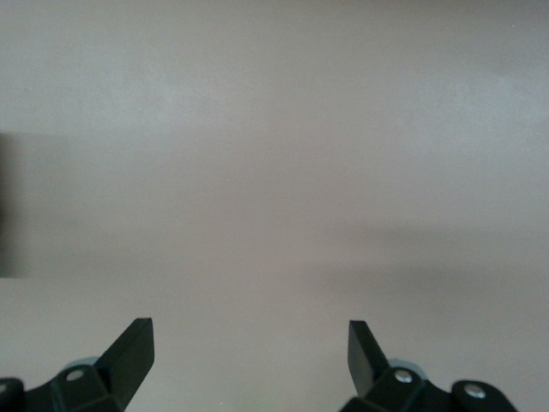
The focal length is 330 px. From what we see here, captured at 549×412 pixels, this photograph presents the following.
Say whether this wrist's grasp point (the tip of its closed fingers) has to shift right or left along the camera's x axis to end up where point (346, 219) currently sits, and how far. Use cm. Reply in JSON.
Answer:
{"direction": "right", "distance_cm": 12.9}

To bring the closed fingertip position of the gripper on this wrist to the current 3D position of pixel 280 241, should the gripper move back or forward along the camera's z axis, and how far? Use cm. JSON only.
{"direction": "forward", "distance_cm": 41.0}

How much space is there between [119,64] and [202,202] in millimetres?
254

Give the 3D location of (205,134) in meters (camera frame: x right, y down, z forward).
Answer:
(-0.116, -0.119, 0.542)

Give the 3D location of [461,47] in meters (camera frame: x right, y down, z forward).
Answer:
(0.291, -0.251, 0.516)

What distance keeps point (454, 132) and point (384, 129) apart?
0.11 m

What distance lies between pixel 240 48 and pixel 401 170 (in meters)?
0.33

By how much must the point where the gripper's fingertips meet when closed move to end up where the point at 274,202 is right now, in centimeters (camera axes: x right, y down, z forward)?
(0.6, -6.7, 39.8)

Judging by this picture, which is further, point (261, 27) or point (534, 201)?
point (534, 201)

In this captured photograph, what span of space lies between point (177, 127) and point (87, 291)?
0.34 m

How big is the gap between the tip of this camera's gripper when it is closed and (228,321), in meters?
0.47

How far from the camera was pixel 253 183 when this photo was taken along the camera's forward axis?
0.56 meters

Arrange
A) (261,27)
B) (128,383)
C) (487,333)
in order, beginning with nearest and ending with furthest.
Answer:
1. (128,383)
2. (261,27)
3. (487,333)

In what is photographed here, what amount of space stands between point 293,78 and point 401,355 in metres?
0.53

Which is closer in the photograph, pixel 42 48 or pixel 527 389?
pixel 42 48

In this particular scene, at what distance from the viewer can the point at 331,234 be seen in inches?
22.47

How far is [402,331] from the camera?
602 millimetres

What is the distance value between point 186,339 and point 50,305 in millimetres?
255

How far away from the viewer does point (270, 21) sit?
1.678 feet

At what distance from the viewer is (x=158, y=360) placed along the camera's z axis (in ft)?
2.02

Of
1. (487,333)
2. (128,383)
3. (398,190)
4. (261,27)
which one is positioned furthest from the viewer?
(487,333)

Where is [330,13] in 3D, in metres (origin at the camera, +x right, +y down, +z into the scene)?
(0.083, -0.299, 0.508)

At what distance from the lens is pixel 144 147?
0.55m

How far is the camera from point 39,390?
104mm

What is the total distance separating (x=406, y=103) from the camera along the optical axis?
1.743 ft

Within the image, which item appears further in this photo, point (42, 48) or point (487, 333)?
point (487, 333)

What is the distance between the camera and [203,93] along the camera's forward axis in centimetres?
53.1
